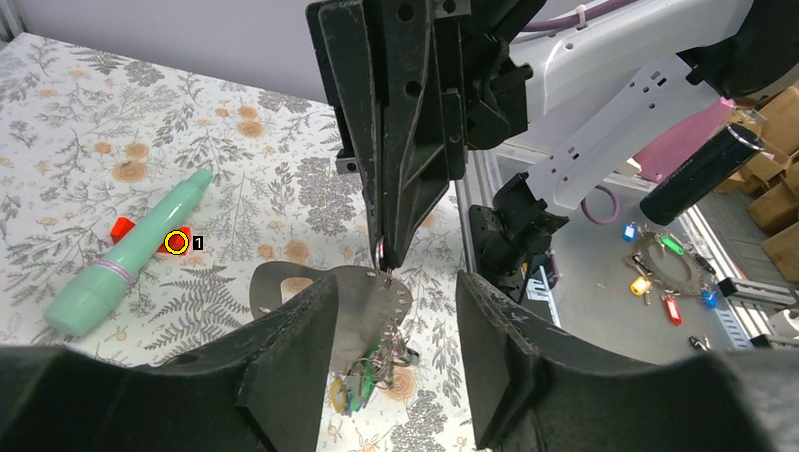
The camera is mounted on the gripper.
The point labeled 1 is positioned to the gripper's left.
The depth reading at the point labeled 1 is 18.2in.
